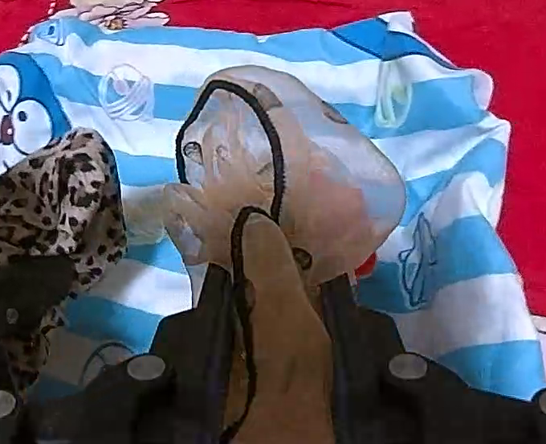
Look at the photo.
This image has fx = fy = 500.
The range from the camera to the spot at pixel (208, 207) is 11 centimeters.
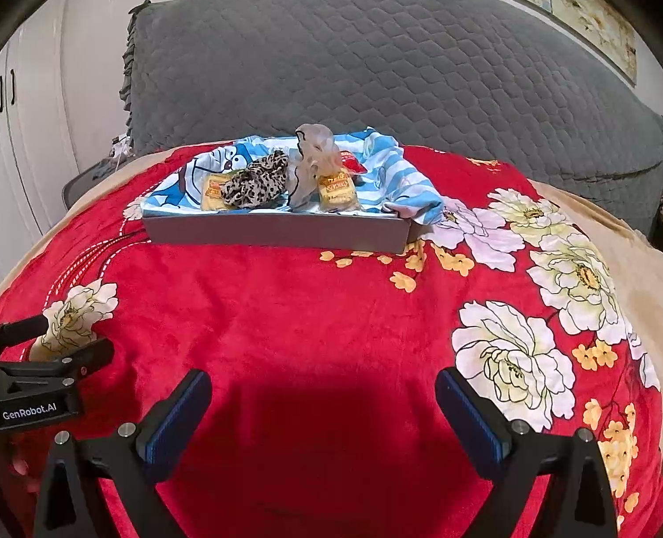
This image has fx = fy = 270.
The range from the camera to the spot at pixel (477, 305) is 19 centimeters.
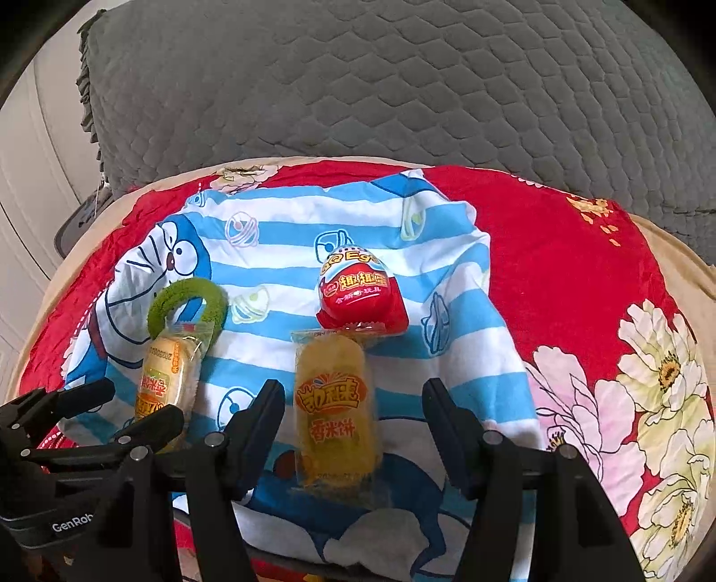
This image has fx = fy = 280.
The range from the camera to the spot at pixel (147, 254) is 21 centimeters.
